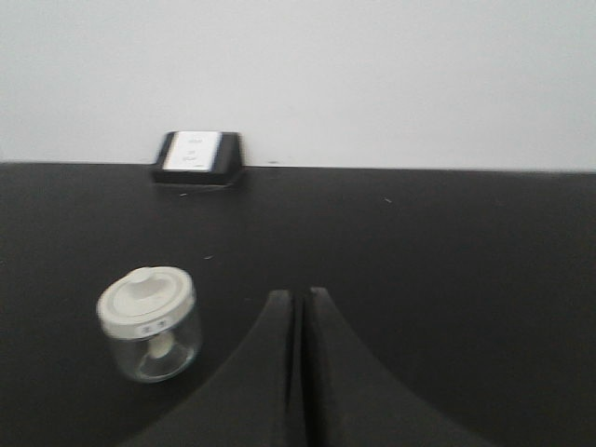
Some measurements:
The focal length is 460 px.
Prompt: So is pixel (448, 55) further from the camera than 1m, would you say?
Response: no

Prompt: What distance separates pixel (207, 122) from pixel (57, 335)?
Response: 0.475m

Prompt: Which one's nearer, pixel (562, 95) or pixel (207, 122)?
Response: pixel (562, 95)

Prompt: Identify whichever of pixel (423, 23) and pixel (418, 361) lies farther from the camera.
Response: pixel (423, 23)

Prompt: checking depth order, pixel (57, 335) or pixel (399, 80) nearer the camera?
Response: pixel (57, 335)

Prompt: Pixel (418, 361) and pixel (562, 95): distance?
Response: 0.506m

